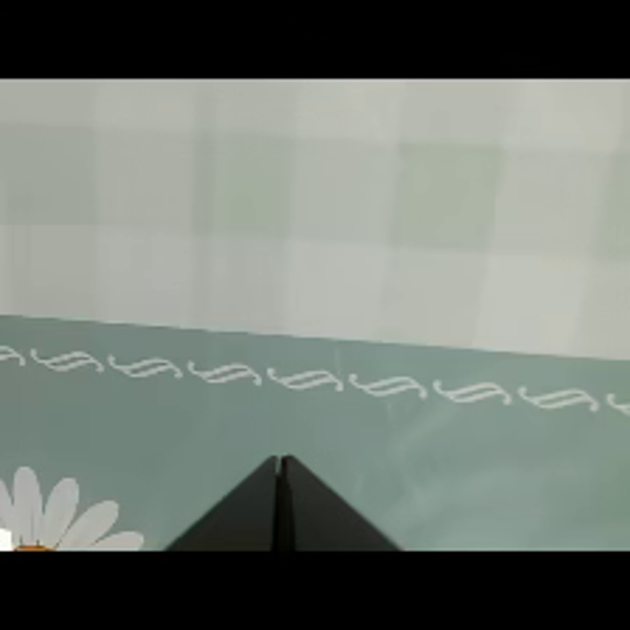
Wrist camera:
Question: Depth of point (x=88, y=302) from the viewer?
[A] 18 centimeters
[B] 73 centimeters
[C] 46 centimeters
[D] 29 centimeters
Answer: [D]

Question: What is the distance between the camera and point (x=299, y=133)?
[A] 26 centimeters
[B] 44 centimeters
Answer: [A]

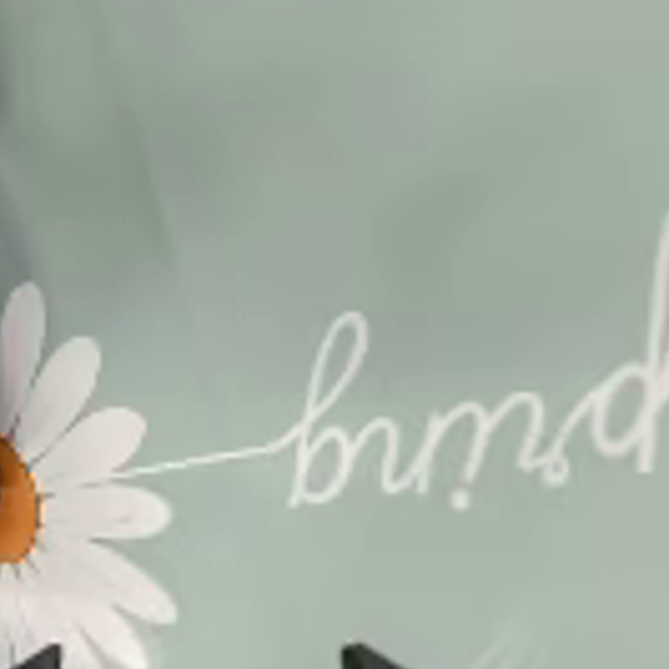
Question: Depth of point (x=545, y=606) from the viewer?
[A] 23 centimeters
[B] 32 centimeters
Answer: [A]

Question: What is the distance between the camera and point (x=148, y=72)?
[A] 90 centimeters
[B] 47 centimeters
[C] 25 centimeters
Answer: [C]

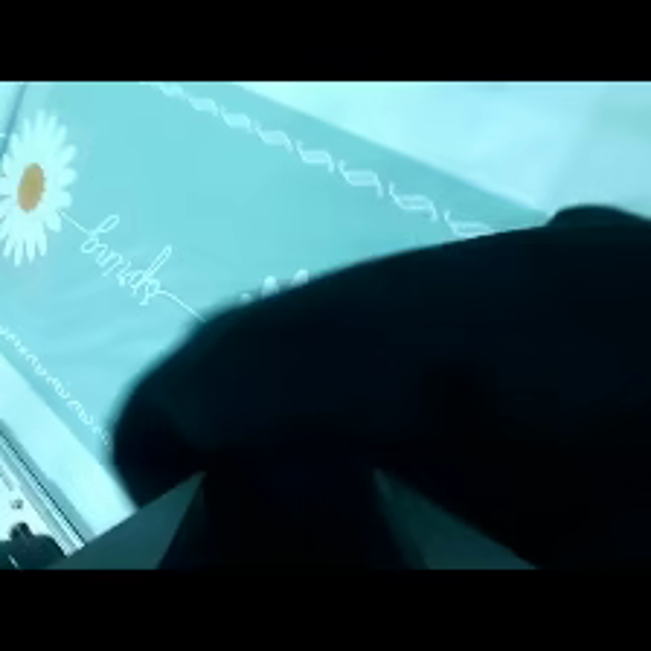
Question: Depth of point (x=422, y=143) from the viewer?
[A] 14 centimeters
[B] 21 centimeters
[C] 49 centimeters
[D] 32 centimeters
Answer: [D]

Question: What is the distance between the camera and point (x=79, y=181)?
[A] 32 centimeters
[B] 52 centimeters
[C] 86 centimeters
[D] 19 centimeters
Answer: [B]

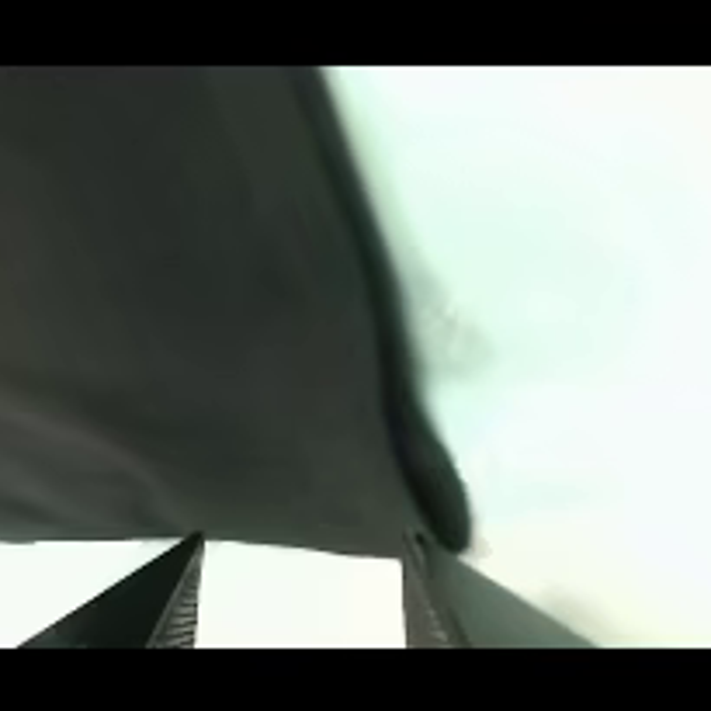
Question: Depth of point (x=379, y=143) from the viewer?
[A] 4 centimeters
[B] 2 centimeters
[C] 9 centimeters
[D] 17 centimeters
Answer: [D]

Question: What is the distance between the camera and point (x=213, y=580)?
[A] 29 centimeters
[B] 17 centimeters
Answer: [A]

